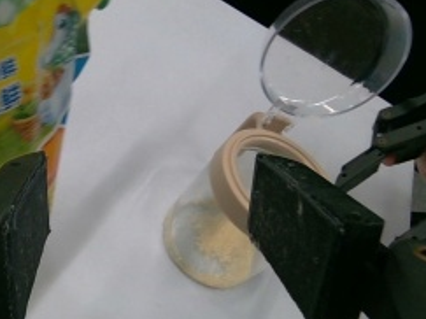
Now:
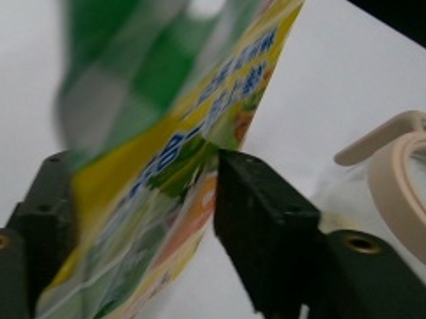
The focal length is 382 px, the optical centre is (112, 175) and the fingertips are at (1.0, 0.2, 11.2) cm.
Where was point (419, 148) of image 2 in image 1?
[250, 142]
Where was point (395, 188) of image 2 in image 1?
[221, 176]
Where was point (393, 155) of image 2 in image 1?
[224, 150]
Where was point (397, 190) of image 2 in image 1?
[222, 177]
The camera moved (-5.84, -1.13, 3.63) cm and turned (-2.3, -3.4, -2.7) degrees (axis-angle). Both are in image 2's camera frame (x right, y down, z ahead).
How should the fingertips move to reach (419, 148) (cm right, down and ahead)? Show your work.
In image 1: (250, 142)
Lens distortion: small
Without the rotation = (250, 142) rotated by (2.3, 3.4, 2.7) degrees = (279, 133)
Shift in x = 279 − 419 = -140 px
Pixels from centre = 279 − 112 = 167 px
Depth = (focal length × move right − pixels from centre × move ahead) ÷ shift = (382 × (-5.84) − 167 × 3.63) ÷ (-140) = (-2230.88 − 606.21) ÷ (-140) = -2837.09 ÷ (-140) = 20.3 cm
Right of the camera ≈ 16.6 cm
Down from the camera ≈ -1.5 cm
Offset = (right, down, depth) − fingertips = (16.6, -1.5, 20.3) − (1.0, 0.2, 11.2) = (15.6, -1.7, 9.1) cm
Between the fingers? no
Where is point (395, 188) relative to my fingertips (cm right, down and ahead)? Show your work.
In image 1: (221, 176)
Lens distortion: small
Without the rotation = (221, 176) rotated by (2.3, 3.4, 2.7) degrees = (246, 166)
Shift in x = 246 − 395 = -149 px
Pixels from centre = 246 − 112 = 134 px
Depth = (focal length × move right − pixels from centre × move ahead) ÷ shift = (382 × (-5.84) − 134 × 3.63) ÷ (-149) = (-2230.88 − 486.42) ÷ (-149) = -2717.3 ÷ (-149) = 18.2 cm
Right of the camera = (x − centre x) × depth ÷ focal length = (395 − 112) × 18.2 ÷ 382 = 13.5 cm
Down from the camera = (y − centre y) × depth ÷ focal length = (188 − 175) × 18.2 ÷ 382 = 0.6 cm
Offset = (right, down, depth) − fingertips = (13.5, 0.6, 18.2) − (1.0, 0.2, 11.2) = (12.5, 0.4, 7.0) cm
Between the fingers? no
